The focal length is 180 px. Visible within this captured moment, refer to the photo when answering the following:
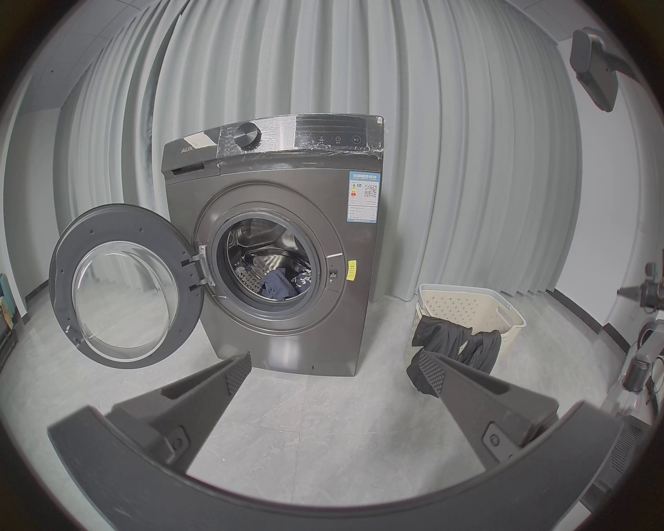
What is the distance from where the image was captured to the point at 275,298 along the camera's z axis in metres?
0.590

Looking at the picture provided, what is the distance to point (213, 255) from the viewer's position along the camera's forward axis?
464 millimetres

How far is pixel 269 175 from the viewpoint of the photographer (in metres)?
0.370

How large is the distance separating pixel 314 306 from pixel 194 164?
1.655 ft

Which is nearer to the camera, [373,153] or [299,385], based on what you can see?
[373,153]

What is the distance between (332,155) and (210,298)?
562 mm

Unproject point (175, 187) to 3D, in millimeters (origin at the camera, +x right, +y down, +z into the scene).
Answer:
(-442, -219, 383)

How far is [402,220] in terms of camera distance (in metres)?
1.012

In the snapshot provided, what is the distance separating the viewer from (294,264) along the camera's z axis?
33.98 inches

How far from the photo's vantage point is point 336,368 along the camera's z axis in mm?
619

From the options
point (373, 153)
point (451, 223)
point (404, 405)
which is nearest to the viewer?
point (373, 153)

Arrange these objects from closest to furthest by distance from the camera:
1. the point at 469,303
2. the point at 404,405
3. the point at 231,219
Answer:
1. the point at 231,219
2. the point at 404,405
3. the point at 469,303

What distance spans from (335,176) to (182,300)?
1.755 feet

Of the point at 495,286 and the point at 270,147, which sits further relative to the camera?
the point at 495,286

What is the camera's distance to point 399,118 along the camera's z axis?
0.718m

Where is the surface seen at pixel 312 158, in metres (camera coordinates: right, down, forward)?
(-0.042, -0.228, 0.350)

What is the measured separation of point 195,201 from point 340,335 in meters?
0.581

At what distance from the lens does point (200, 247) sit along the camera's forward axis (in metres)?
0.461

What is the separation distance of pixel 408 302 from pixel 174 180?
1.335 metres

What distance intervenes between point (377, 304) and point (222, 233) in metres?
0.974

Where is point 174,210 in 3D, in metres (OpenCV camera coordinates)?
(-0.462, -0.160, 0.411)

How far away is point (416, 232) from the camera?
3.225 feet

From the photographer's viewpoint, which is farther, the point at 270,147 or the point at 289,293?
the point at 289,293
